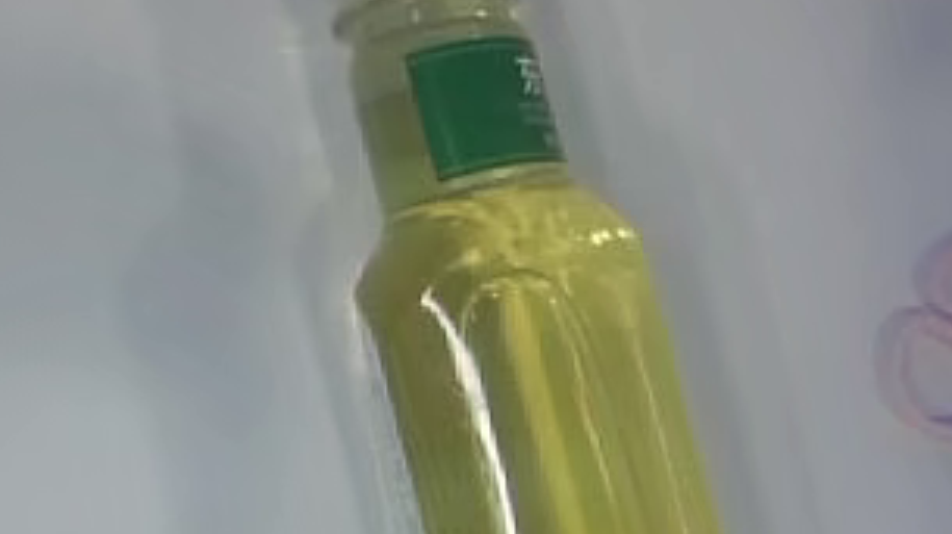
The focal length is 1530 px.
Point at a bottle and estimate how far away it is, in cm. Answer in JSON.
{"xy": [504, 291], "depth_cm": 30.6}
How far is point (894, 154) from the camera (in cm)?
37.6
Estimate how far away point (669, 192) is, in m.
0.368
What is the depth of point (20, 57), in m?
0.349
